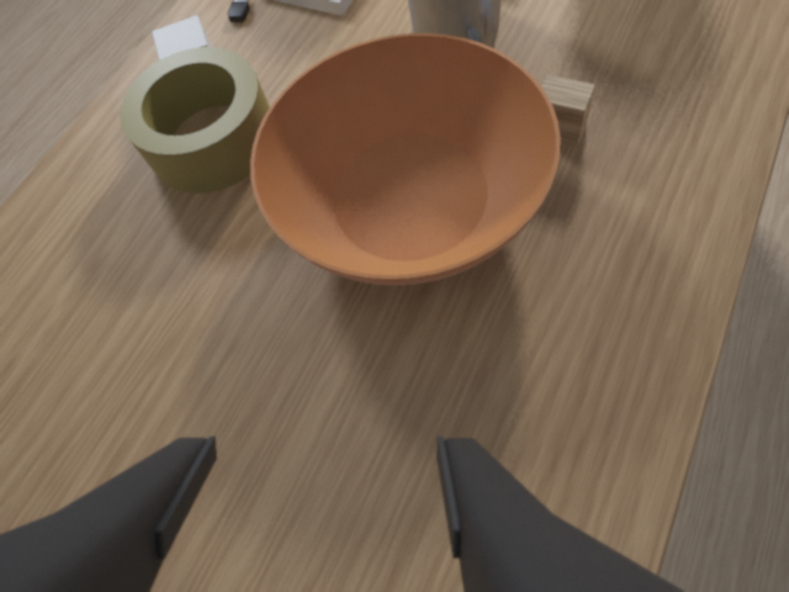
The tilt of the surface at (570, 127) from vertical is 0 deg.
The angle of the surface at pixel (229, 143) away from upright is 0 deg.
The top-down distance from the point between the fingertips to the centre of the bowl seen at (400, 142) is 24.3cm.
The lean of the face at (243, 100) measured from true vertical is 90 deg.
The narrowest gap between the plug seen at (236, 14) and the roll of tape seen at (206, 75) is 8.6cm.
